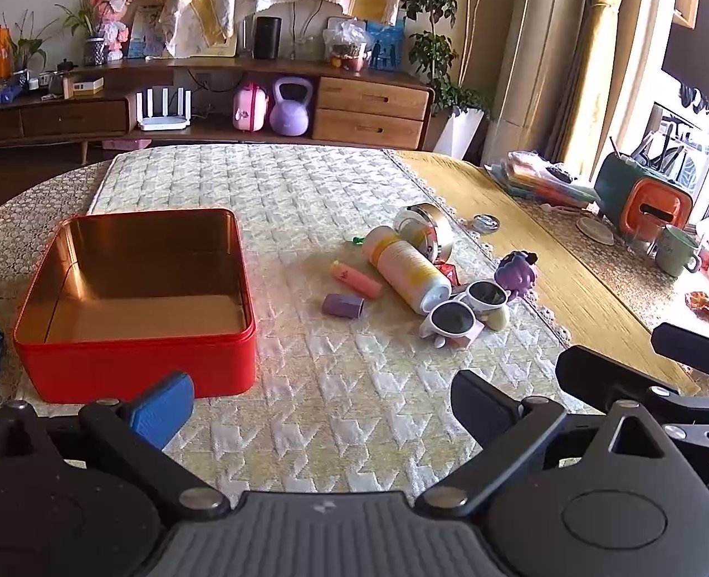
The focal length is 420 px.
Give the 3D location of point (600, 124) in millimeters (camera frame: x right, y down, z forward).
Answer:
(1148, -736, 1575)

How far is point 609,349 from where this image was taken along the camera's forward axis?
0.423 metres

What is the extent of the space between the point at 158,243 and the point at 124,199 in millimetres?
175

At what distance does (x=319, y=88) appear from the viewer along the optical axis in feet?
5.346

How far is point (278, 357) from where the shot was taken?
0.341 m

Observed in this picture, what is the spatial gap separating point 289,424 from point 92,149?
2018 mm

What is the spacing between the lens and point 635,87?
4.790 ft

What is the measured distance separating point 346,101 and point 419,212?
1436 mm

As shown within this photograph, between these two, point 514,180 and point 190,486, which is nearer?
point 190,486

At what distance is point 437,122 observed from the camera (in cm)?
181.9

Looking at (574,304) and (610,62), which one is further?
(610,62)

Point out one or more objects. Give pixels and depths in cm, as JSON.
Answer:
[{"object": "purple toy", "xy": [517, 270], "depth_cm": 43.8}, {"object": "empty red tin box", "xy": [133, 350], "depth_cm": 24.3}, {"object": "pink tube", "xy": [356, 279], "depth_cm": 42.6}, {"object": "round metal tin", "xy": [425, 233], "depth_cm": 44.2}, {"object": "green mug", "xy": [679, 250], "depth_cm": 60.1}, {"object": "purple cap", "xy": [343, 306], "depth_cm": 38.8}]

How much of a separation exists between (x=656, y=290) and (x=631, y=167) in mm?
245

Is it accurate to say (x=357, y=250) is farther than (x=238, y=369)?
Yes

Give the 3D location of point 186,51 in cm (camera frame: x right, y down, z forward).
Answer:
(-76.1, -109.8, 158.9)

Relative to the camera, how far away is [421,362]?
0.364 metres

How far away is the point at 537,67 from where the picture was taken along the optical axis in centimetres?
161.9

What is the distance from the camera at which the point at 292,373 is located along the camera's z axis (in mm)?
329
